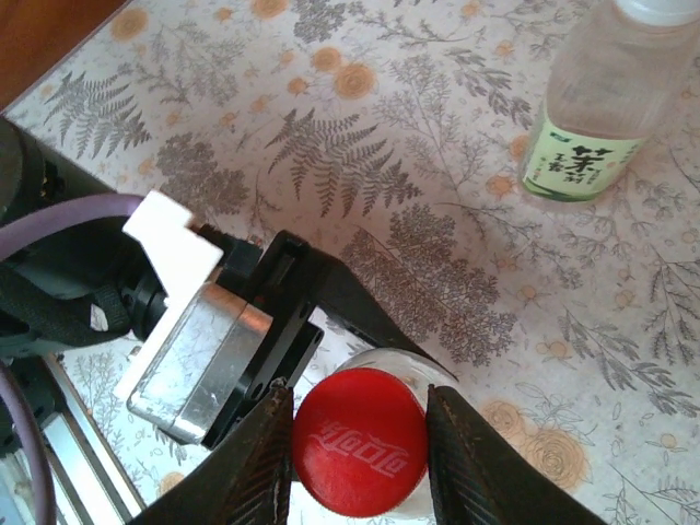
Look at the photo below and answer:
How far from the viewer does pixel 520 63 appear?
15.03 inches

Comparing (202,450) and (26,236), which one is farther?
(202,450)

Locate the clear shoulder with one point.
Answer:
(436, 371)

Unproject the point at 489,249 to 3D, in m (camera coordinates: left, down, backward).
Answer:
(-0.111, -0.013, -0.344)

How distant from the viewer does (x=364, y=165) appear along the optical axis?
1.265 feet

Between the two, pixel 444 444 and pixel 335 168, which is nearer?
pixel 444 444

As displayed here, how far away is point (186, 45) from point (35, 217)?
0.43 m

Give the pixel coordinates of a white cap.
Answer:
[658,10]

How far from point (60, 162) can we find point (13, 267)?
0.04 metres

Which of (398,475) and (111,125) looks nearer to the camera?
(398,475)

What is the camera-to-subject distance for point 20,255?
14.9cm

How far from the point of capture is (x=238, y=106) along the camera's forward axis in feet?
1.41

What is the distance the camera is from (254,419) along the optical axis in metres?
0.07

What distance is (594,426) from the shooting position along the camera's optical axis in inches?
11.73

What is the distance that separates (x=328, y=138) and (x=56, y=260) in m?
0.28

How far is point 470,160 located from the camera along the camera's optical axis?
36.7 cm

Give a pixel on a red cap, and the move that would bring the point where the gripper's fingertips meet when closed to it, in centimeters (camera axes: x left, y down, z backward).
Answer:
(360, 441), offset (0.0, 0.5, 0.7)

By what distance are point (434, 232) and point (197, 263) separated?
0.845 feet

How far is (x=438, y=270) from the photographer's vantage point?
1.142ft

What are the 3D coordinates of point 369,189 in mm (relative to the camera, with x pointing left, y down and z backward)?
(-15, -68, -379)
